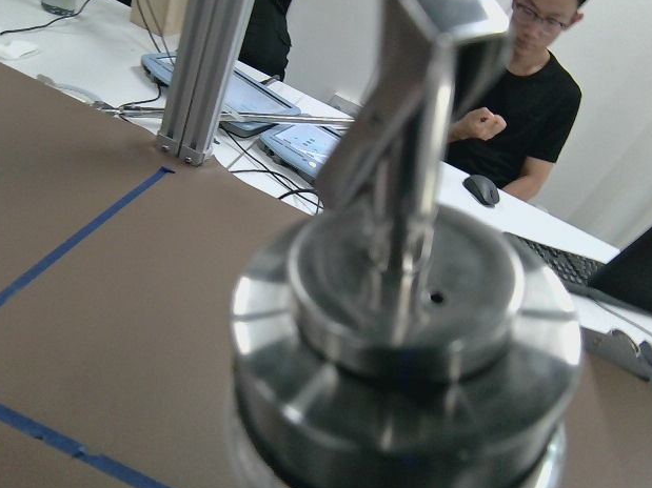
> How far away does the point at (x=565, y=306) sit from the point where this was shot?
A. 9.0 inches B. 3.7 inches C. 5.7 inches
C.
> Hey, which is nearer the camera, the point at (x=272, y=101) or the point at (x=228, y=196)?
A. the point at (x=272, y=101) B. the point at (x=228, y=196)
B.
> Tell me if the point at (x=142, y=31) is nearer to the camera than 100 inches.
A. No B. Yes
B.
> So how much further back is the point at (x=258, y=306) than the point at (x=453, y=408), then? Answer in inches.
0.8 inches.
